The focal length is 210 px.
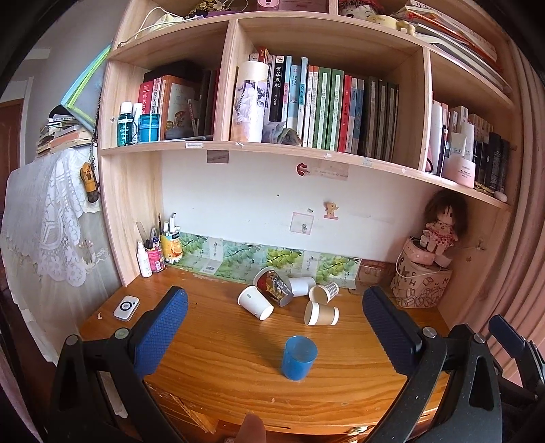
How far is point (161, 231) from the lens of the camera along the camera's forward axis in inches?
28.05

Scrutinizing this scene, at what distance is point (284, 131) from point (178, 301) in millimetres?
374

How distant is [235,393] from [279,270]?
1.661 ft

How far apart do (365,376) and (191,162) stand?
0.85 meters

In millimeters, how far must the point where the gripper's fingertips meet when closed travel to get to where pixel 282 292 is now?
493

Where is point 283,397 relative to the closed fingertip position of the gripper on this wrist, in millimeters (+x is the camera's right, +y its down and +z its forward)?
(23, 323, 204)

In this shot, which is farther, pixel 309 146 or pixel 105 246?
pixel 105 246

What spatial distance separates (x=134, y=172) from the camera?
57.3cm

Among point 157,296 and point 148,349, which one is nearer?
point 148,349

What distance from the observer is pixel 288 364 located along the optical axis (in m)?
0.36

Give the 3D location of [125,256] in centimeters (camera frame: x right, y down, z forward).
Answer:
(-50.1, 9.7, 58.1)

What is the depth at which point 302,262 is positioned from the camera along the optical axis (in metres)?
0.77

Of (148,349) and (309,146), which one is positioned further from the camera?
(309,146)

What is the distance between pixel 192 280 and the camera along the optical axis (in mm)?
685

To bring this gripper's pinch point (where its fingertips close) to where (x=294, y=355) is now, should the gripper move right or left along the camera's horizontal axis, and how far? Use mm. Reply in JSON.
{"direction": "right", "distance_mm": 43}

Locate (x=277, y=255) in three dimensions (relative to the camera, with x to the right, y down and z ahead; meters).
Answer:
(0.017, 0.101, 0.770)

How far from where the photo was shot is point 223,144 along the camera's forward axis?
1.183 feet

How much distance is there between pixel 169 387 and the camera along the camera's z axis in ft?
1.01

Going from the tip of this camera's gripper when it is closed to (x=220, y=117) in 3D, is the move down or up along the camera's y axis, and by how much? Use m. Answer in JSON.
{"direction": "up", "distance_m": 0.242}

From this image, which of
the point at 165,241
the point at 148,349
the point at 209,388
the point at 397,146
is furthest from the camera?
the point at 165,241

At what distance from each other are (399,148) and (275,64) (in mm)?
358

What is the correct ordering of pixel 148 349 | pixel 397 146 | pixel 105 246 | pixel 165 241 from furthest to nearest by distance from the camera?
pixel 165 241 → pixel 105 246 → pixel 397 146 → pixel 148 349

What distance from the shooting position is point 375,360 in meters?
0.42

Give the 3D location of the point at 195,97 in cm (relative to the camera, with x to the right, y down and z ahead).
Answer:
(-26.2, -44.2, 57.7)

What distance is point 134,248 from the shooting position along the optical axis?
2.038 feet

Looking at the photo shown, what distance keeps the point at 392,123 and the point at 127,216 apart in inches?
32.55

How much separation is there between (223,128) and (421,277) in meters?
0.71
